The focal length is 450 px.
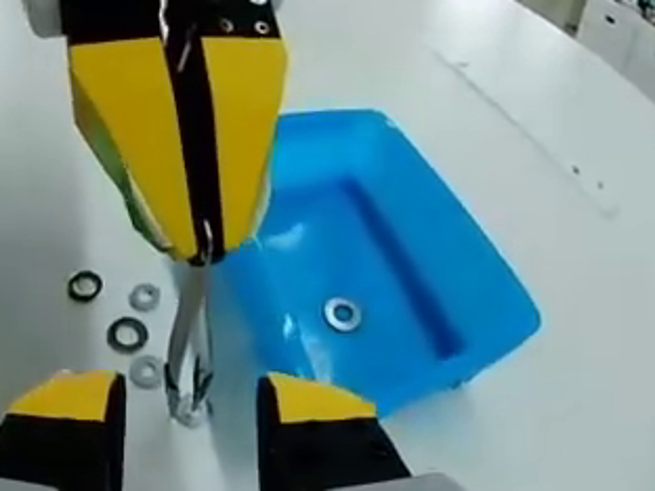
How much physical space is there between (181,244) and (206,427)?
4.83 inches

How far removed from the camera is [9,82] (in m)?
0.29

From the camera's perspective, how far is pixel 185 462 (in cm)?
16.3

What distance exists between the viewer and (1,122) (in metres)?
0.26

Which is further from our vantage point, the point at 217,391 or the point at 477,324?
the point at 477,324

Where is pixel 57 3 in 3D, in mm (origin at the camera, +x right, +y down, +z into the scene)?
(-59, -55, 76)

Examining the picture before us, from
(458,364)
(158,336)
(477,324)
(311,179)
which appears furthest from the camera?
(311,179)

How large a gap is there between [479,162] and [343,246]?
17.9cm

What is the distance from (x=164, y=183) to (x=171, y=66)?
0.085ft

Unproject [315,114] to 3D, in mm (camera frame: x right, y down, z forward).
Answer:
(-5, -77, 256)

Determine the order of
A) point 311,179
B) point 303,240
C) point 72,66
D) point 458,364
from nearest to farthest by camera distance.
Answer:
point 72,66, point 458,364, point 303,240, point 311,179

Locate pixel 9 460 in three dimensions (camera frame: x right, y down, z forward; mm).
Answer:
(-54, 44, 60)

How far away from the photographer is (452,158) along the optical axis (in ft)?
1.19

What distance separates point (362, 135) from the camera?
27.9 centimetres

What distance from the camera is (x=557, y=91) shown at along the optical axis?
22.02 inches

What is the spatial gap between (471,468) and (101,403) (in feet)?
0.59

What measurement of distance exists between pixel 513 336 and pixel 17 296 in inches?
9.28

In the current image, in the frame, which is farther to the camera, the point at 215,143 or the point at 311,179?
the point at 311,179

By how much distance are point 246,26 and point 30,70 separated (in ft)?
1.12

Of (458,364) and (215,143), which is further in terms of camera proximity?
(458,364)

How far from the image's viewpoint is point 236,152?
0.09m

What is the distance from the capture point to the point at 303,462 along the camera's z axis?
3.02 inches

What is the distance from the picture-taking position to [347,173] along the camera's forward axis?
0.29m
